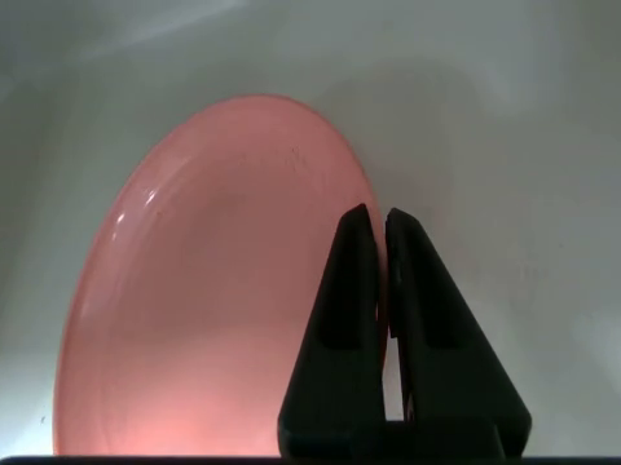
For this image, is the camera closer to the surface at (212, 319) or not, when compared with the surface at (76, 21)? Yes
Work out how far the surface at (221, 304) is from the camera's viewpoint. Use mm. 171 mm
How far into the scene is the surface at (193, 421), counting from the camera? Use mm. 163 mm
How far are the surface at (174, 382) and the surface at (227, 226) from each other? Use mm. 66 mm
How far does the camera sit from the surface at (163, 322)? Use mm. 184 mm
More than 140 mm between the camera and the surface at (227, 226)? Yes
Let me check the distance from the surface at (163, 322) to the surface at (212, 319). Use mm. 26 mm
